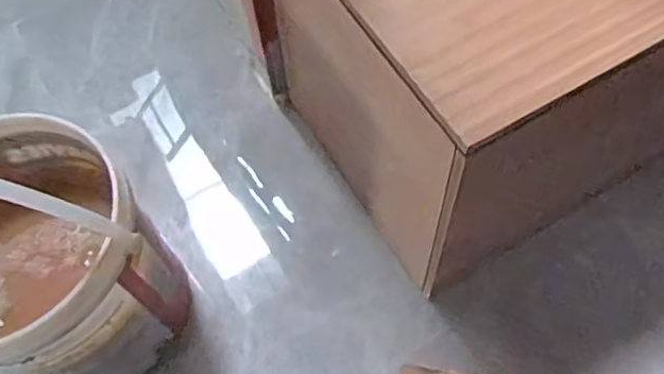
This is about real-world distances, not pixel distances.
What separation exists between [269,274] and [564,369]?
0.28 m

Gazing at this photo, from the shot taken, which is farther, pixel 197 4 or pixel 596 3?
pixel 197 4

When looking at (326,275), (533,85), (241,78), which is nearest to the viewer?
(533,85)

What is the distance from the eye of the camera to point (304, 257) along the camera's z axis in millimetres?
599

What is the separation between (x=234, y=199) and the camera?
63.2cm

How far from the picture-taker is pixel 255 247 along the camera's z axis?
1.991ft

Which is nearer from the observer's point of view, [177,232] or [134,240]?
[134,240]

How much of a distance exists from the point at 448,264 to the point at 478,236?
42 millimetres

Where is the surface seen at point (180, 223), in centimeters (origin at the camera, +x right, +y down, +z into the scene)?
(-15.7, 3.7, 63.0)

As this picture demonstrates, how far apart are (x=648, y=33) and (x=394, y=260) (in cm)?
30.9

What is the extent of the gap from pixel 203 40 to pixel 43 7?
22.1 cm

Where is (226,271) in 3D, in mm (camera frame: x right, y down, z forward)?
(-102, 82, 596)

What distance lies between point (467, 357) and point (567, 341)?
0.09 metres

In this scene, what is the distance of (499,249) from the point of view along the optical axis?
601mm

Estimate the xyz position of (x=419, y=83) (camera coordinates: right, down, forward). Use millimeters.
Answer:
(51, -61, 359)

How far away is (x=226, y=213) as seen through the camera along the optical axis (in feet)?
2.06

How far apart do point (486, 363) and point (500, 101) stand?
0.938ft

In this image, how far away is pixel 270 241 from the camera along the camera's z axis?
608 mm

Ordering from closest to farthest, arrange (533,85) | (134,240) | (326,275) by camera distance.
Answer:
(533,85) < (134,240) < (326,275)

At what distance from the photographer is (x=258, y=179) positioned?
2.098 ft

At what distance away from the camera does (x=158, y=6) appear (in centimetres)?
75.2

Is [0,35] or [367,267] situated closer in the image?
[367,267]

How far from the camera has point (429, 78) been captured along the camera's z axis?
0.36 metres
